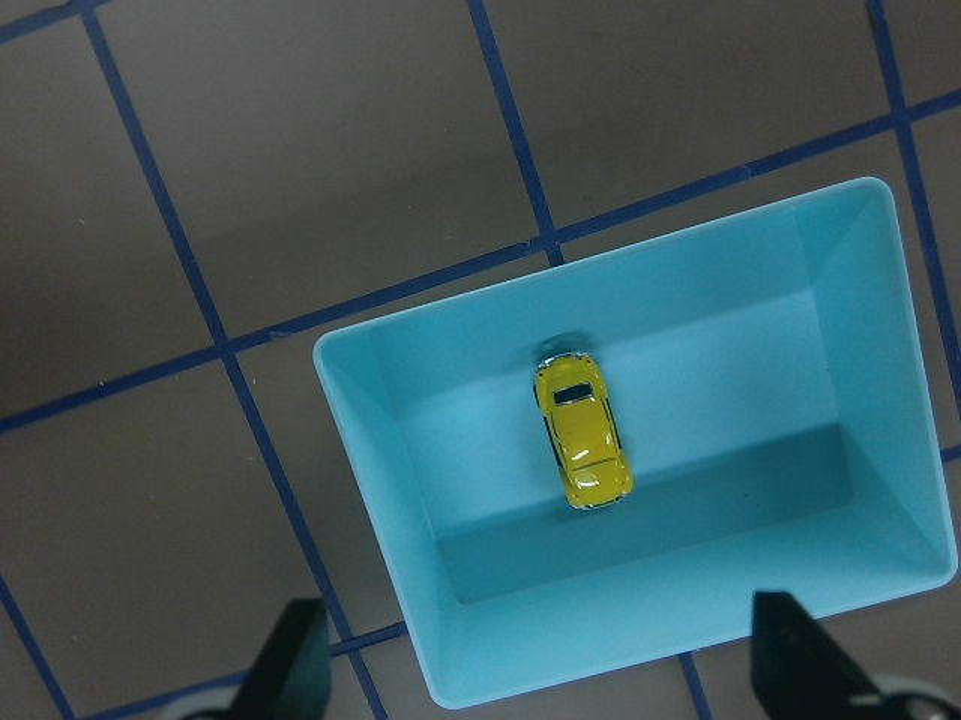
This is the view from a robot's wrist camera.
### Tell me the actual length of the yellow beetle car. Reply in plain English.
The estimate for the length of the yellow beetle car is 10.9 centimetres.

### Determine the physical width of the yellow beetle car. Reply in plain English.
The yellow beetle car measures 4.3 centimetres across.

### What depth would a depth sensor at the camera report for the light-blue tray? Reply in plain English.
The light-blue tray sits 47.5 centimetres from the camera.

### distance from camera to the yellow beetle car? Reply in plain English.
The depth at the yellow beetle car is 45.6 centimetres.

